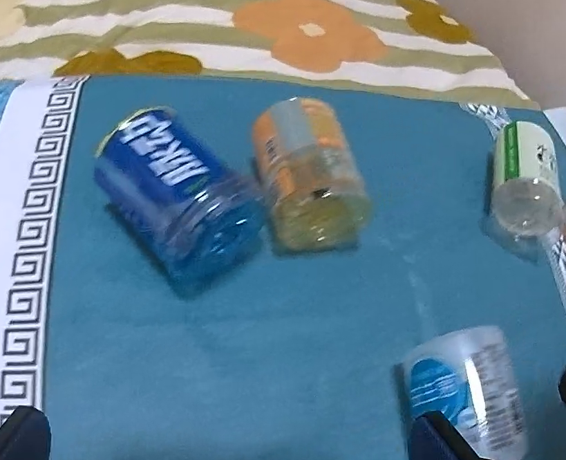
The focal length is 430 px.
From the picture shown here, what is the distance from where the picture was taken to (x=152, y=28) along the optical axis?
632 millimetres

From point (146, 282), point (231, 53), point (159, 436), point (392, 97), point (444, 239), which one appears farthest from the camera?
point (231, 53)

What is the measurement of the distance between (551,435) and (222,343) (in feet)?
0.805

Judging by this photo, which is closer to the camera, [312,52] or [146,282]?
[146,282]

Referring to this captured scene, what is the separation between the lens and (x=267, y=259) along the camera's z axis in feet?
0.816

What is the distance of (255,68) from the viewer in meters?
0.622

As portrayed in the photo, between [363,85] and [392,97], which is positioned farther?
[363,85]

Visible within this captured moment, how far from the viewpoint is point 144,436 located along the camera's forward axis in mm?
179

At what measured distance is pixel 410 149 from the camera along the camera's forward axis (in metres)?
0.338

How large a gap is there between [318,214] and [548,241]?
0.247 meters

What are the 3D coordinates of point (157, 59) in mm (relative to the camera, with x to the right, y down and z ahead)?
(-181, -264, 595)

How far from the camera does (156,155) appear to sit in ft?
0.656

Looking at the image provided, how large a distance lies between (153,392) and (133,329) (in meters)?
0.035

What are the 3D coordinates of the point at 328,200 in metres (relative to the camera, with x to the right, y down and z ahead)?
(0.023, -0.016, 0.219)

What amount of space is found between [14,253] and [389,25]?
0.821 meters

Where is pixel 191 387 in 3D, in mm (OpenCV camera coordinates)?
(-45, 78, 199)

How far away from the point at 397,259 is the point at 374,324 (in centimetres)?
5.1

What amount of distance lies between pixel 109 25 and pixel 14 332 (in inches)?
24.33

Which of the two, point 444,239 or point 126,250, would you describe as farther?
point 444,239

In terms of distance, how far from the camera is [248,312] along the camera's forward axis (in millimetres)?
229

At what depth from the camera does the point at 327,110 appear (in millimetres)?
252

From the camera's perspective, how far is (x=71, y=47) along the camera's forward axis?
589mm

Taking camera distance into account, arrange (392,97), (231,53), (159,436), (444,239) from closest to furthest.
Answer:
(159,436)
(444,239)
(392,97)
(231,53)
